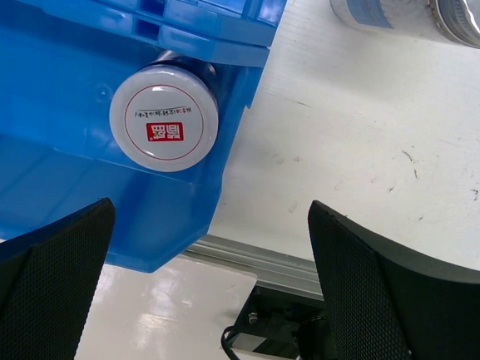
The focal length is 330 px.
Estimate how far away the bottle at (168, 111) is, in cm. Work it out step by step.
Real size ≈ 6.0 cm
Opposite edges: (110, 111), (217, 111)
Apparent size = 217 - 110 = 107 px
Depth = focal length × real size / apparent size = 330 × 6.0 / 107 = 18.5 cm
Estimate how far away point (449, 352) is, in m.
0.06
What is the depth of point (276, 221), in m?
0.33
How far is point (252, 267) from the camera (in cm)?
35.8
